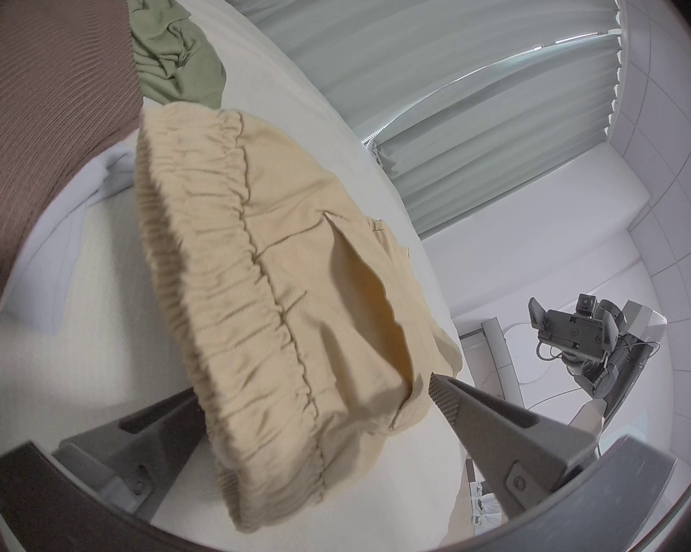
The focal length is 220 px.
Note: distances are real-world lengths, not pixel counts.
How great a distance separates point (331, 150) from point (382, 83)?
0.954 metres

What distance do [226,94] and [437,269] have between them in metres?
2.249

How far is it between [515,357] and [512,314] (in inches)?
18.99

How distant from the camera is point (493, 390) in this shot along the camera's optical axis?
6.875 ft

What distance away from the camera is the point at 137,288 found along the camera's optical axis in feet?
0.191

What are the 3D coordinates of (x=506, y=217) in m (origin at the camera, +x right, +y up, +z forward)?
(1.595, 0.565, 1.837)

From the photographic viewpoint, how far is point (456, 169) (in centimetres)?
152.0

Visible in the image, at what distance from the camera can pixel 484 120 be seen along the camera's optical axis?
1102 millimetres

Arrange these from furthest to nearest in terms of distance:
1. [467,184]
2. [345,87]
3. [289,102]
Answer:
1. [467,184]
2. [345,87]
3. [289,102]

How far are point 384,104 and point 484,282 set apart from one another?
1755 mm

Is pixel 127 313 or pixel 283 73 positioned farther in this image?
pixel 283 73

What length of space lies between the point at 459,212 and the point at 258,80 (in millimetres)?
2193

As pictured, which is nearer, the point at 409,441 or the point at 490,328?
the point at 409,441

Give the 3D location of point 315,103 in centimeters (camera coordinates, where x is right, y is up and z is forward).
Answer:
(-7.4, 47.7, 49.4)

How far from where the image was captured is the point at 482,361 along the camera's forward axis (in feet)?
7.414

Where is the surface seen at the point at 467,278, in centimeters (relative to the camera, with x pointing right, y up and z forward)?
(119.9, -3.1, 199.4)

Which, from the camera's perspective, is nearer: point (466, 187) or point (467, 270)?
point (466, 187)

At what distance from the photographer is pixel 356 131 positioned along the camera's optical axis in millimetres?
1133

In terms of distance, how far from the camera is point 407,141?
1.244m

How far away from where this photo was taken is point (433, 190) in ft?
5.563

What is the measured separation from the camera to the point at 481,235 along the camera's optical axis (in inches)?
77.08

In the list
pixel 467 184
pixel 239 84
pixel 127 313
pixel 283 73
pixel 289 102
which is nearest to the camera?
pixel 127 313
